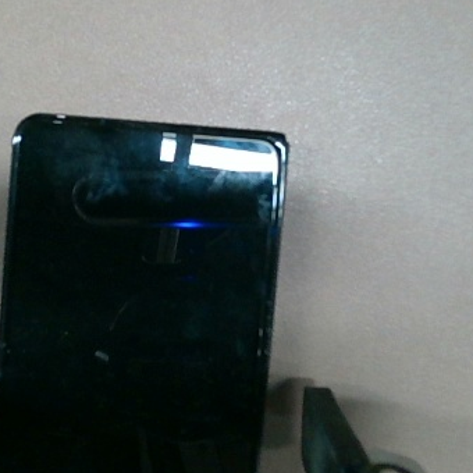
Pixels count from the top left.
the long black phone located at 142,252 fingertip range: 0.060 m
